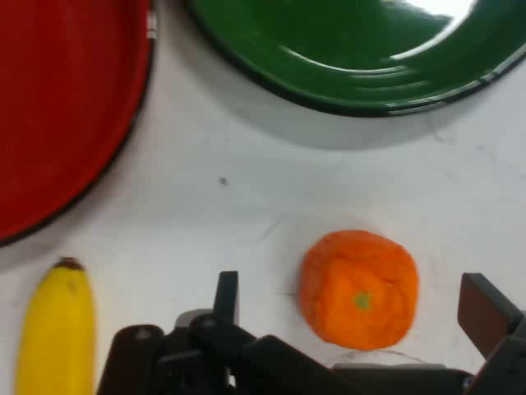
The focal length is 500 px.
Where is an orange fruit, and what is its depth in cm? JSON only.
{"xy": [359, 289], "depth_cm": 23.7}
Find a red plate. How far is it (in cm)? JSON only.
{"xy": [57, 107], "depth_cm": 28.9}
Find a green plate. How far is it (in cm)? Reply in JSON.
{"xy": [362, 57], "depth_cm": 28.4}
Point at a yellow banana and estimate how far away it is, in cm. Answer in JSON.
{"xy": [56, 328], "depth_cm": 25.5}
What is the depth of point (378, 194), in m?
0.285
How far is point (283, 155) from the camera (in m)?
0.287
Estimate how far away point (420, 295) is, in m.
0.282
